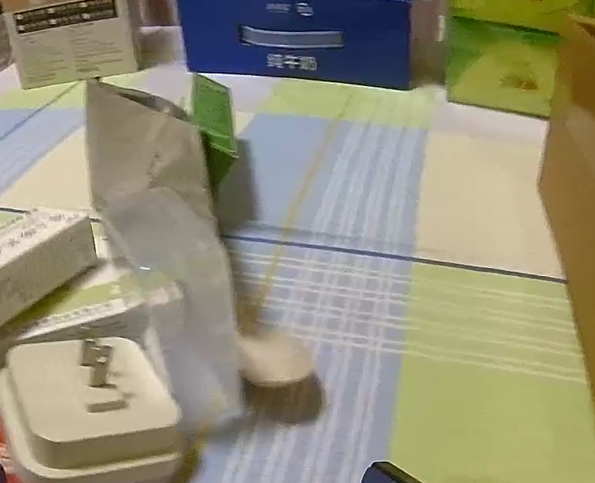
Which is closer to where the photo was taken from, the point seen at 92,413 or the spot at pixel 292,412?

The point seen at 92,413

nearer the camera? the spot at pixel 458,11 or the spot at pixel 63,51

The spot at pixel 458,11

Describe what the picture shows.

Several boxes, a standing pouch, a pale square container and a small rounded object sit on a checked cloth in a slightly blurry view.

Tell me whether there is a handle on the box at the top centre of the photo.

Yes, it has a handle.

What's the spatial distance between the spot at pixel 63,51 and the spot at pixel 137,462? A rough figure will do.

51 cm

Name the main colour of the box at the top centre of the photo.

Dark blue.

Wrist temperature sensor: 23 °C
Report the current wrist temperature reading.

23 °C

